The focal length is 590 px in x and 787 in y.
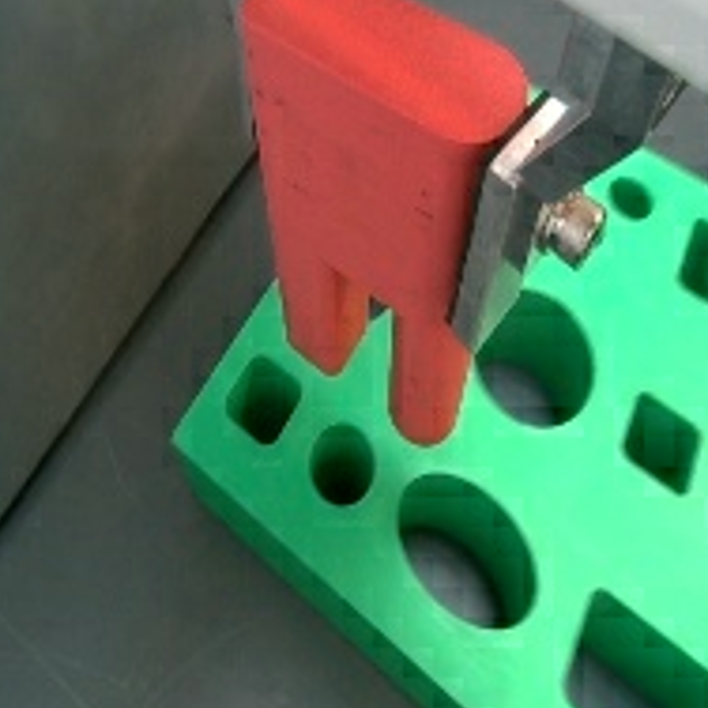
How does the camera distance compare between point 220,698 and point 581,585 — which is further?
point 220,698

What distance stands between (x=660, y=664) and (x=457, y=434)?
99mm

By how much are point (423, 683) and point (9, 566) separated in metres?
0.190

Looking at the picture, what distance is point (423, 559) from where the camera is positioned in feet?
0.891

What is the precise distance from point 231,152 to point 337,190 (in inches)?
9.03

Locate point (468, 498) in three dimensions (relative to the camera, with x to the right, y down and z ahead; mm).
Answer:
(47, 44, 246)

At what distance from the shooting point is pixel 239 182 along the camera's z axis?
358 millimetres

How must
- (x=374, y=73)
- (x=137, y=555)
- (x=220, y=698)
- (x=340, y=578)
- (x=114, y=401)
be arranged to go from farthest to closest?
(x=114, y=401)
(x=137, y=555)
(x=220, y=698)
(x=340, y=578)
(x=374, y=73)

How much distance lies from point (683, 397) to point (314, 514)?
6.30 inches

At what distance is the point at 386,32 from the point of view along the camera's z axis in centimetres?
12.0

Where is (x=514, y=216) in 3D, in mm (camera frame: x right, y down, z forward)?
(29, -19, 107)

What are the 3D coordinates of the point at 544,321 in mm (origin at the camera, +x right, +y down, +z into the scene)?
(90, -12, 282)

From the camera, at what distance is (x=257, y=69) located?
0.430ft

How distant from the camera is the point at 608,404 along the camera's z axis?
0.825 ft

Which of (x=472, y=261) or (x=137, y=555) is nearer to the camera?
(x=472, y=261)

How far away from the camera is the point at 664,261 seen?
0.281m

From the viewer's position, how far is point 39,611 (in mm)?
259

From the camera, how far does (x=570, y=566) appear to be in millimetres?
225

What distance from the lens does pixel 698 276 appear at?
307mm

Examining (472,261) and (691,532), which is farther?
(691,532)

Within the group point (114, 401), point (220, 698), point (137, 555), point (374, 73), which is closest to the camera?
point (374, 73)

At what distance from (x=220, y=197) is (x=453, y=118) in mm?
262

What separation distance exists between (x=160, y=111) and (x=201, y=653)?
0.209 metres
